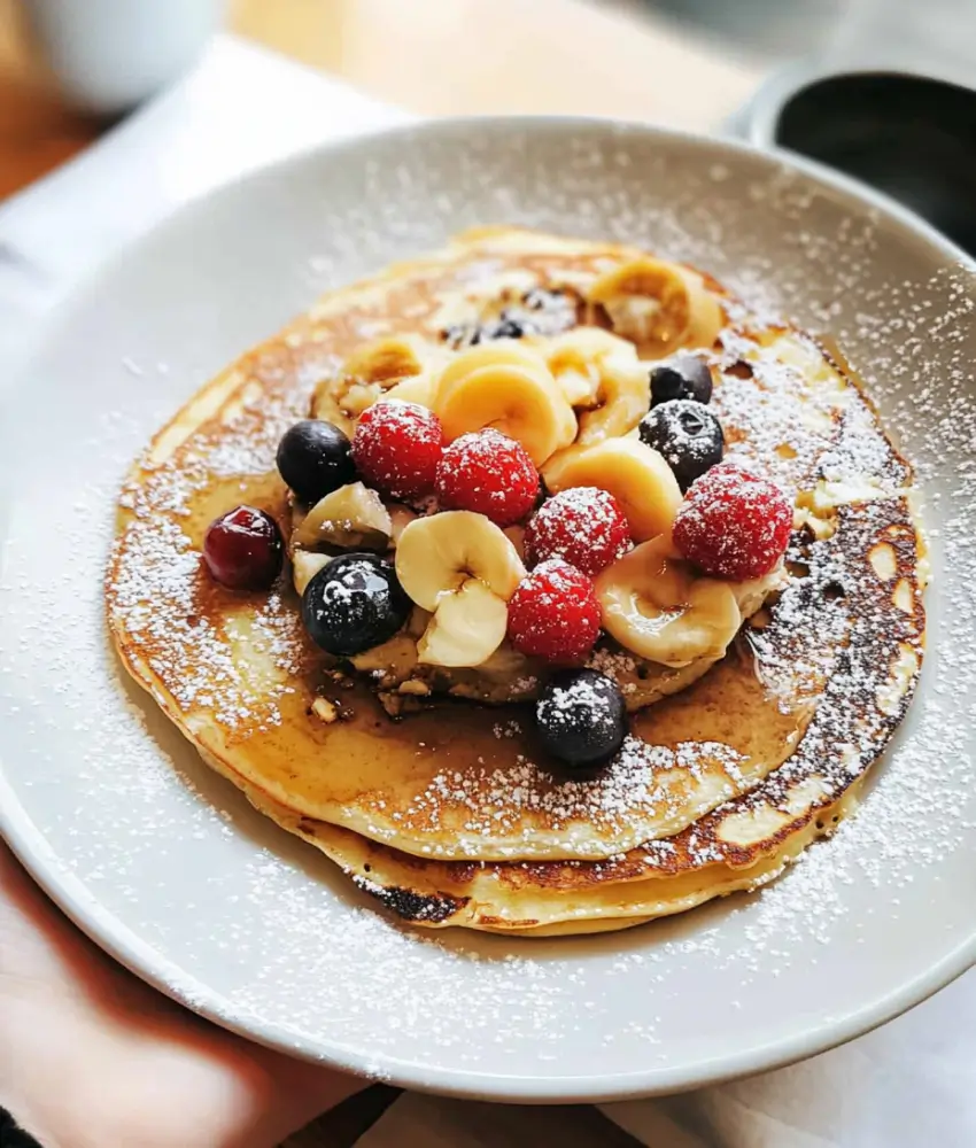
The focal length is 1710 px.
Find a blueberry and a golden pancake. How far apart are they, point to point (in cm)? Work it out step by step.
Blueberry: at (354, 604), depth ~ 31.0 cm
Golden pancake: at (490, 751), depth ~ 31.5 cm
Difference in the image plane ~ 3.7 cm
Depth difference = 31.5 - 31.0 = 0.5 cm
Straight-line distance = sqrt(difference in the image plane**2 + depth difference**2) = sqrt(3.7**2 + 0.5**2) = 3.7 cm
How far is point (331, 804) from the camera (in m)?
0.31
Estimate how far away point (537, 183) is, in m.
0.41
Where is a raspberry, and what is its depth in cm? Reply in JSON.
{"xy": [734, 524], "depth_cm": 30.9}
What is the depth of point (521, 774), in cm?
31.1
